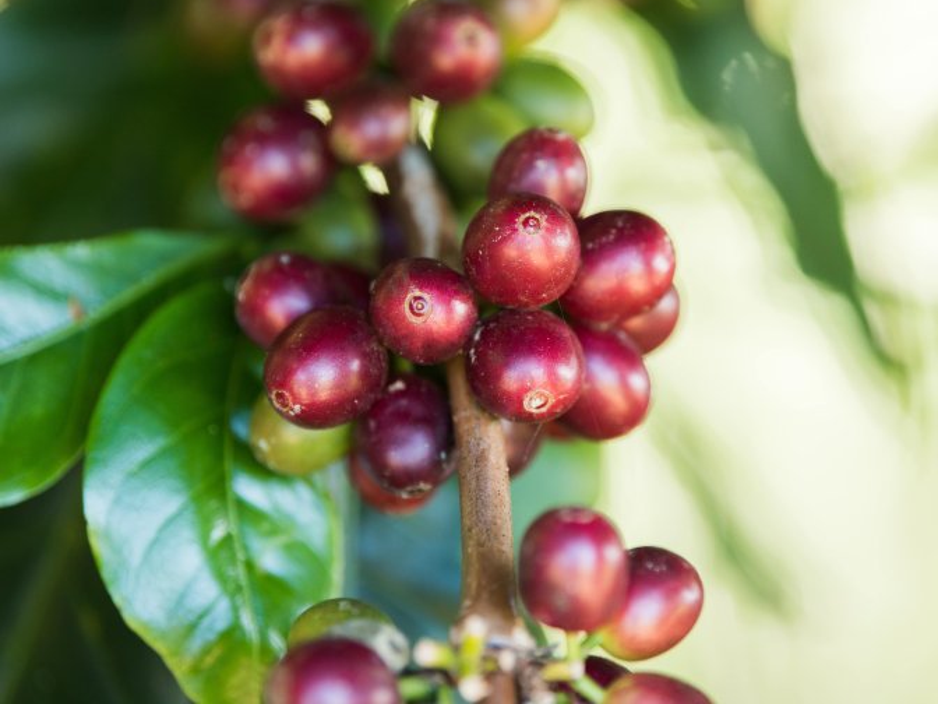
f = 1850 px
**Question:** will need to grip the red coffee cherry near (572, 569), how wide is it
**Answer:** 1.4 centimetres

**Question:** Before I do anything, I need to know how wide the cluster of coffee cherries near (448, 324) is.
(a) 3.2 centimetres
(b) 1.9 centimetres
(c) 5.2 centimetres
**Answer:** (c)

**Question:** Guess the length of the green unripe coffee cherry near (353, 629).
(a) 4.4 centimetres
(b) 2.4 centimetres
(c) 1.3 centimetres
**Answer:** (c)

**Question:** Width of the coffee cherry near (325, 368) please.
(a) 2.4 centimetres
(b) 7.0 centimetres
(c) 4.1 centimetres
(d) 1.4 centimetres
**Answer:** (d)

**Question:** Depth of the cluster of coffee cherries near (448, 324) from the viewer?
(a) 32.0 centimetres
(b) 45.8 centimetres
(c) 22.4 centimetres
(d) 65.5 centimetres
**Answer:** (c)

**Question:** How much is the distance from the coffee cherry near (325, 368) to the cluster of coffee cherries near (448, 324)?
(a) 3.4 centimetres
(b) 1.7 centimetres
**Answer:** (b)

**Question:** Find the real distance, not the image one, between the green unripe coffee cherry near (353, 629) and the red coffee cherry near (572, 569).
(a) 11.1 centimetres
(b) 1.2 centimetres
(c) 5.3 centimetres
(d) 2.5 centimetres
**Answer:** (d)

